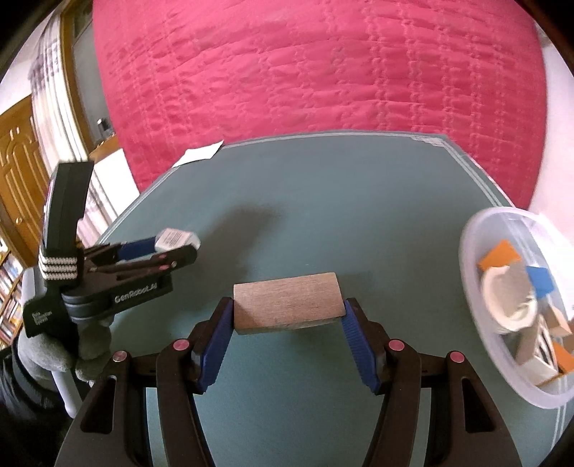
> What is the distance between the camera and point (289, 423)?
109mm
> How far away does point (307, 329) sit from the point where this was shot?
161mm
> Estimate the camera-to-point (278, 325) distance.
108mm
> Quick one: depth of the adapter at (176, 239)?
208mm
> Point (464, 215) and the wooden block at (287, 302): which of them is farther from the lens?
Point (464, 215)
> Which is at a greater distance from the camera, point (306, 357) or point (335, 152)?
Point (335, 152)
